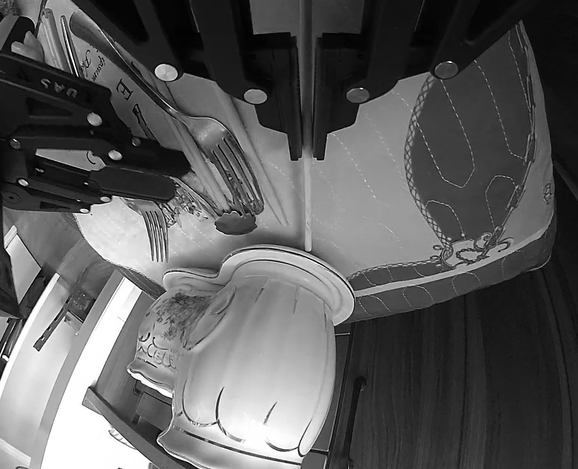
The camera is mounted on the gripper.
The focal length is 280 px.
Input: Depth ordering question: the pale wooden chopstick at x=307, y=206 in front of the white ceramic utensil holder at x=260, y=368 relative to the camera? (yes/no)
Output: No
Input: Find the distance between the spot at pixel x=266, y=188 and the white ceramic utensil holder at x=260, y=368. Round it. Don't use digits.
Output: Ten centimetres
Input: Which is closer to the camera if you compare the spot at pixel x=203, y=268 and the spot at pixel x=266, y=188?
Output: The spot at pixel x=266, y=188
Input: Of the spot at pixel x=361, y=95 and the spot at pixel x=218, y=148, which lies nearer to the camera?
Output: The spot at pixel x=361, y=95
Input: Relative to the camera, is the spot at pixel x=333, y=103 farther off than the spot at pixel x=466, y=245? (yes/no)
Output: No
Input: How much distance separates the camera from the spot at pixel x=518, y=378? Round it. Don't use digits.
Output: Twenty-four centimetres
